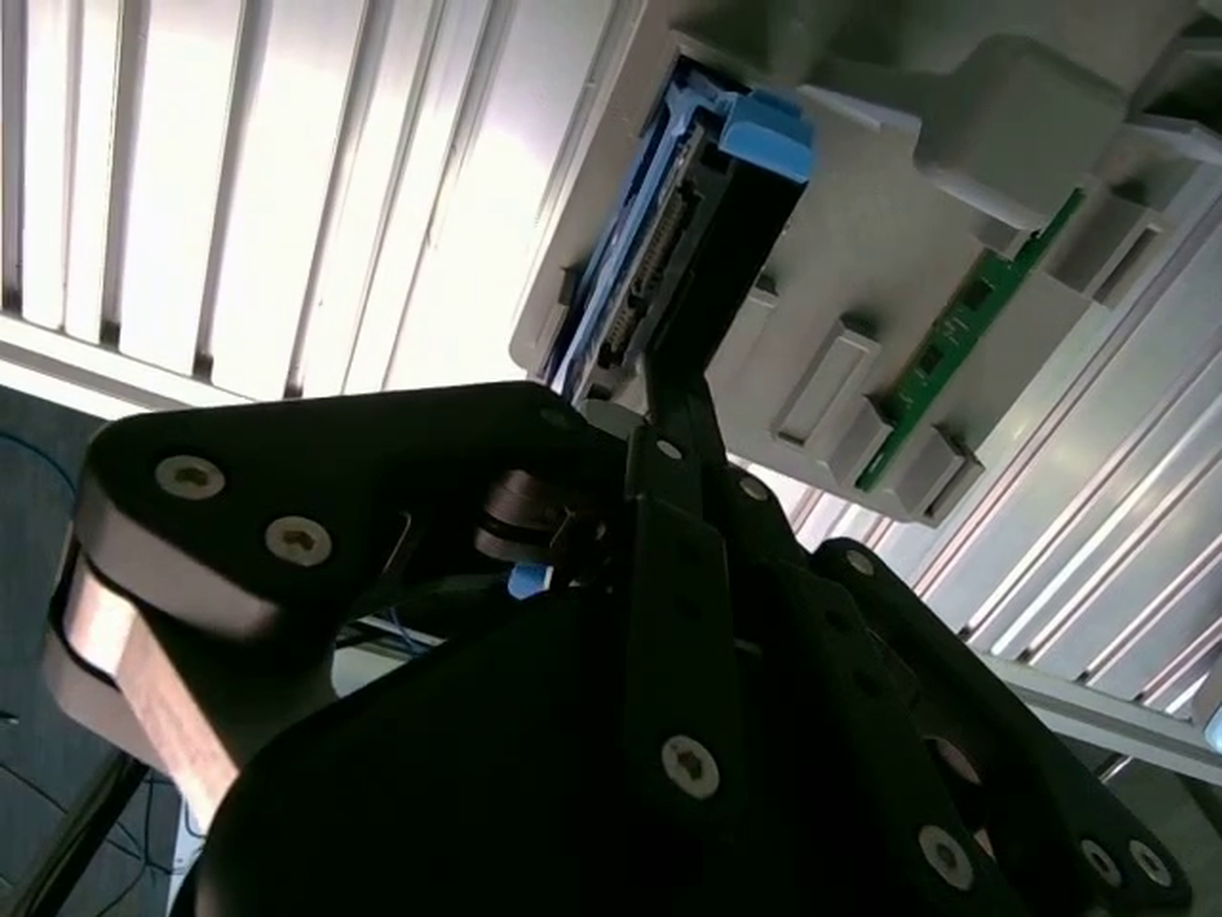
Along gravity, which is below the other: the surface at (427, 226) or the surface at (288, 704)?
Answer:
the surface at (427, 226)
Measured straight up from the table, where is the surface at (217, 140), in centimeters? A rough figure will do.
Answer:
around 0 centimeters
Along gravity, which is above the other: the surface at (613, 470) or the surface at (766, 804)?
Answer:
the surface at (766, 804)
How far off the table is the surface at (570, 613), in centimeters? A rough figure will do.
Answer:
around 23 centimeters
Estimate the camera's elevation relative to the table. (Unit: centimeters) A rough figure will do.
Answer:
around 30 centimeters
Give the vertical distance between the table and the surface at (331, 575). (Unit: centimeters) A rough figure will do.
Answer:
around 24 centimeters
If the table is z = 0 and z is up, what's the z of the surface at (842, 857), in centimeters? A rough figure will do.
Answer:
around 26 centimeters
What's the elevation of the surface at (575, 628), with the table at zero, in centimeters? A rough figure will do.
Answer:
around 24 centimeters
